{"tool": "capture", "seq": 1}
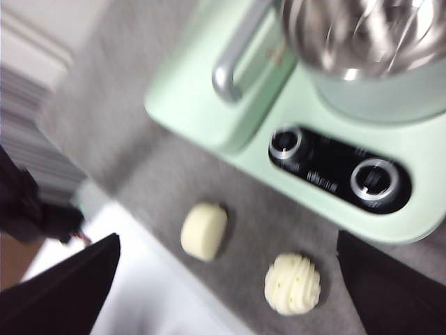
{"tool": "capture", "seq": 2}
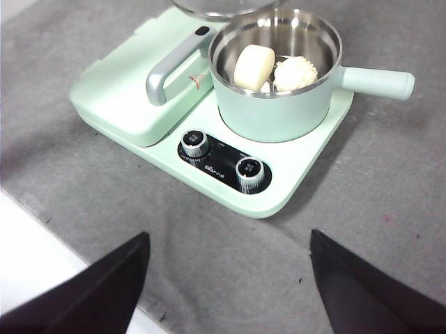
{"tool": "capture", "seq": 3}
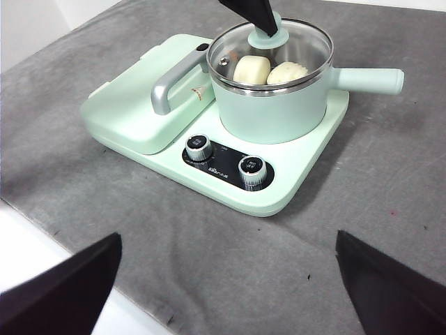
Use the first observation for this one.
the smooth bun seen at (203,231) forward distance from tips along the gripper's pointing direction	8 inches
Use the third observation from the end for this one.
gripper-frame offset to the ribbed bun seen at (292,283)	2 inches to the right; 5 inches down; 5 inches forward
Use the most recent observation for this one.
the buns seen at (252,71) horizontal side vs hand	right
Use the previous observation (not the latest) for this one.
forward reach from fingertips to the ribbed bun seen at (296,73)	11 inches
